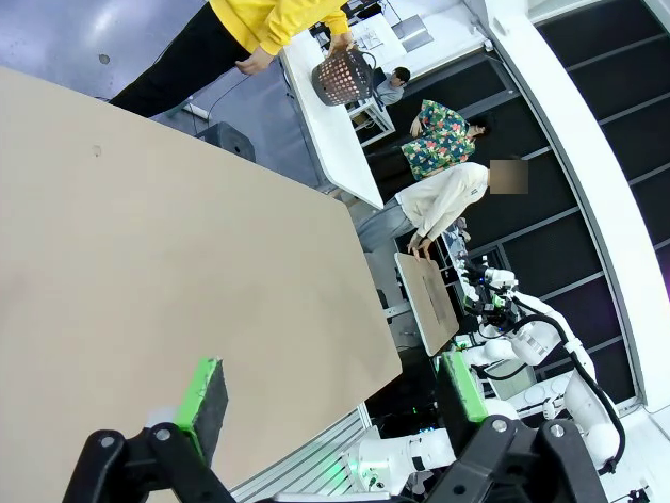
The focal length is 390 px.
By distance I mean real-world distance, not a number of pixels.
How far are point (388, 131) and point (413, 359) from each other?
8.887 feet

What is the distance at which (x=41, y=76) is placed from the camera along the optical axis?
1.206 metres

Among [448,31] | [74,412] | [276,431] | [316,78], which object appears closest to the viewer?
[74,412]

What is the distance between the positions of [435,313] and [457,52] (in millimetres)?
3868

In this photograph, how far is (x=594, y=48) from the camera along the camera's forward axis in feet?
12.240

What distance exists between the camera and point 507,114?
448.4 centimetres

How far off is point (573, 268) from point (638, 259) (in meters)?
0.855

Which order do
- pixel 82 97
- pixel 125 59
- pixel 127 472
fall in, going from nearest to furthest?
pixel 127 472 → pixel 82 97 → pixel 125 59

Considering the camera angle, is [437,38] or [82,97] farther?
[437,38]

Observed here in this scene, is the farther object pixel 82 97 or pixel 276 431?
pixel 276 431

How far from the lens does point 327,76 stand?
4.865ft

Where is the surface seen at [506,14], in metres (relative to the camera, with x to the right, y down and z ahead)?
(2.273, -3.152, 4.098)

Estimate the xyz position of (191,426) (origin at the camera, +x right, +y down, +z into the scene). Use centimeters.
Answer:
(-4.1, 4.9, 9.7)

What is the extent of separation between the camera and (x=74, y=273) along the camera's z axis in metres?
0.378

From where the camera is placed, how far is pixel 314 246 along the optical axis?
96.5 centimetres

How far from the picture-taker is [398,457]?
0.930 m

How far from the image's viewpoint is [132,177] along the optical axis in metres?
0.512

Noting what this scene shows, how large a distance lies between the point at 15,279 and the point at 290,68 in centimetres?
133.5

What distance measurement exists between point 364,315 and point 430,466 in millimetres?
464

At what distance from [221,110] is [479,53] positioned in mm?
3877

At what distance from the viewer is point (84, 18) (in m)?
1.513

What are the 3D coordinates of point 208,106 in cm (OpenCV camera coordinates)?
(-84.1, -96.9, 235.7)

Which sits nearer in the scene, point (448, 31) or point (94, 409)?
point (94, 409)
